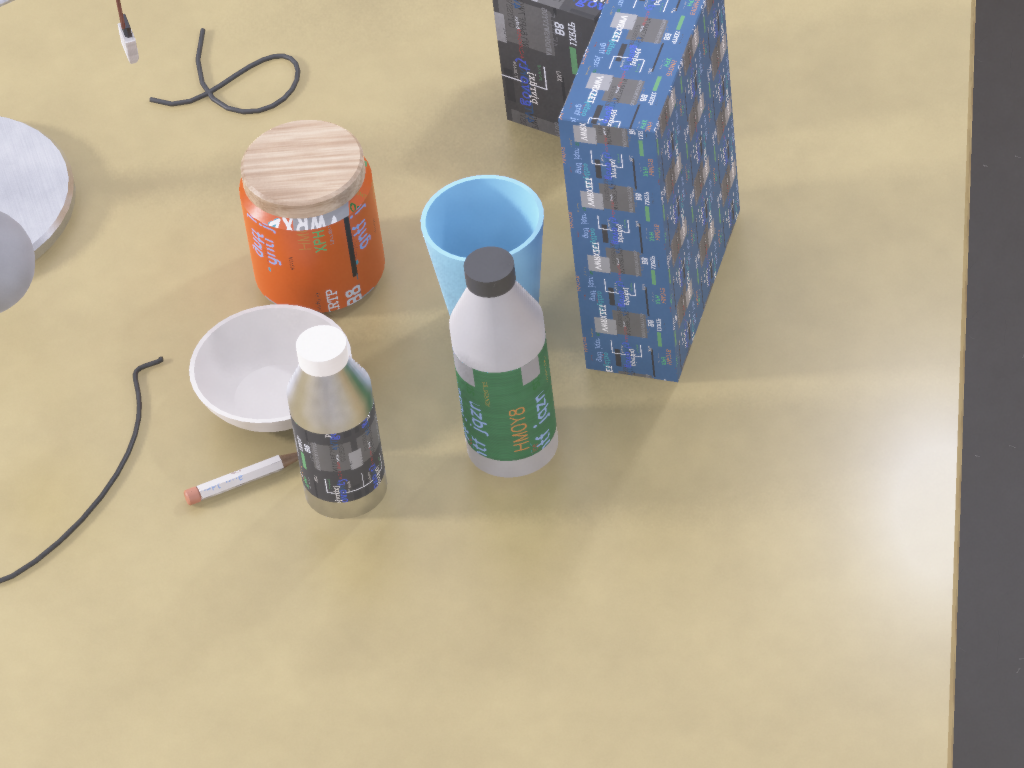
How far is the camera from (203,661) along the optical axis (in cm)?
274.5

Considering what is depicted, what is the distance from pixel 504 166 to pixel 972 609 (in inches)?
41.41

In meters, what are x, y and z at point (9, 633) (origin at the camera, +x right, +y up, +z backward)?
(-0.302, -0.150, -2.774)

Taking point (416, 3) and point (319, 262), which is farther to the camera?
point (416, 3)

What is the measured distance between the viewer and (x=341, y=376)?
2743 mm

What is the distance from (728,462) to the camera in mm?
2817

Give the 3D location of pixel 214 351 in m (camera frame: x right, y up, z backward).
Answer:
(-0.186, 0.020, -2.889)

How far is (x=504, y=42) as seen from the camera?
299.0 cm

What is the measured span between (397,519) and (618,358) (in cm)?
17.7

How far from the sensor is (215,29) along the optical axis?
3131 mm

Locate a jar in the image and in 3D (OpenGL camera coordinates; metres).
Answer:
(311, 216), at (-0.125, 0.104, -2.871)

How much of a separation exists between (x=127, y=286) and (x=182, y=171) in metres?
0.108

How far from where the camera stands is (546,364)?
2783mm

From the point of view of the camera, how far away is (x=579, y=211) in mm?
2779

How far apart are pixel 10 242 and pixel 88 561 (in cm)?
20.0

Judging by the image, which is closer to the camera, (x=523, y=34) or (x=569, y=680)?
(x=569, y=680)

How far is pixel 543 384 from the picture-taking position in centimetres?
278.6

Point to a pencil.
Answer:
(239,478)
